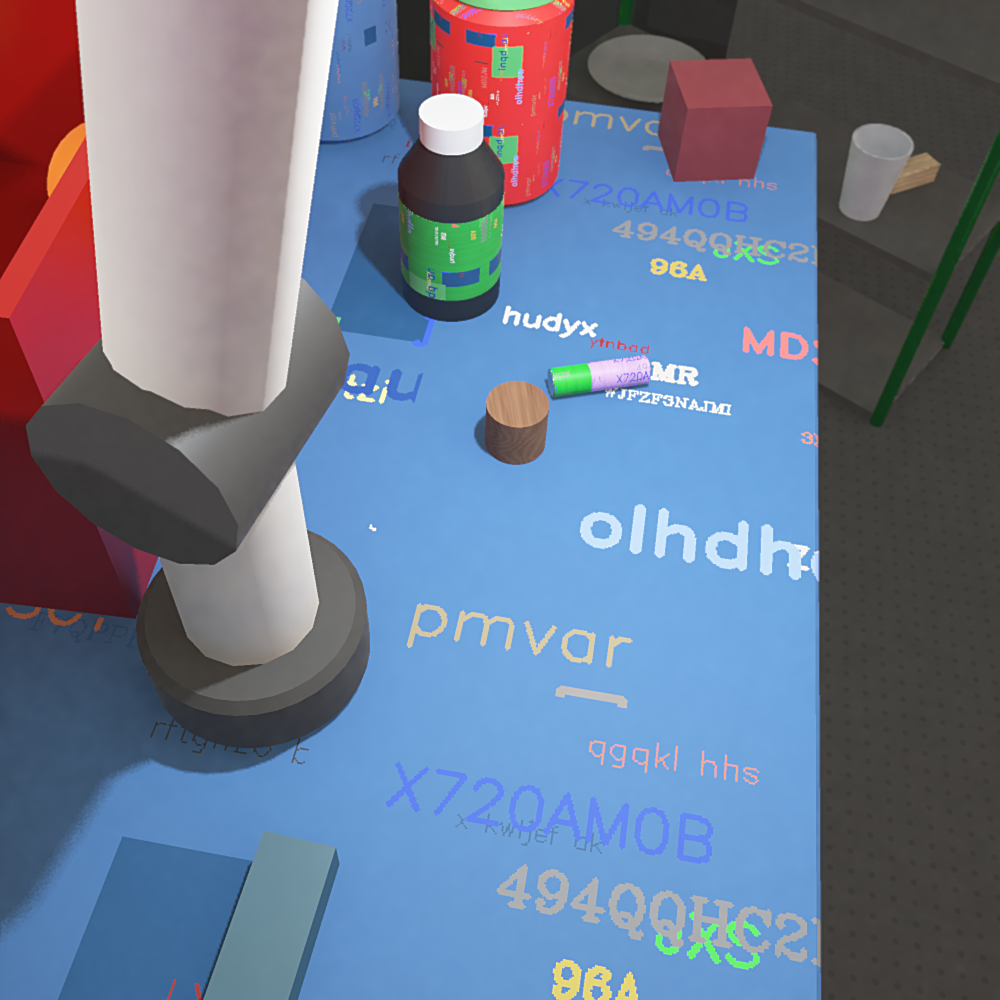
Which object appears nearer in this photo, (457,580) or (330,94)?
(457,580)

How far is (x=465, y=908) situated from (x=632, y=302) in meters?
0.335

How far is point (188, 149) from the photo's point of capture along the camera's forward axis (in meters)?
0.228

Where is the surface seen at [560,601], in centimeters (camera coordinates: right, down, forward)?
(2.6, 4.4, 48.0)

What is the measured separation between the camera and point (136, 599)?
0.465m

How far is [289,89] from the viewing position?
226 millimetres

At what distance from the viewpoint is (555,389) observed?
0.545 meters

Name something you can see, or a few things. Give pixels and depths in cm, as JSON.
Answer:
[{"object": "battery", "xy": [598, 376], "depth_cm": 54.7}, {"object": "block", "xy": [713, 119], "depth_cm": 63.6}]

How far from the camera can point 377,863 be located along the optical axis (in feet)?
1.334

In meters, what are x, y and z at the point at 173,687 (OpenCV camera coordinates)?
(-0.121, 0.070, 0.411)

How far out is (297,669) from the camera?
41.5 centimetres

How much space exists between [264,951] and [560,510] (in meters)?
0.229

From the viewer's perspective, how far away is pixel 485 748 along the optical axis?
1.431ft

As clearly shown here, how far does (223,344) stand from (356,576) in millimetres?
179

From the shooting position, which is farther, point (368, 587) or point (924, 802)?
point (924, 802)

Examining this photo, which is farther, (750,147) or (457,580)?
(750,147)

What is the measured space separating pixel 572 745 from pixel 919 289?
169.6 cm

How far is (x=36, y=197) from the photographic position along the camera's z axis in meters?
0.631
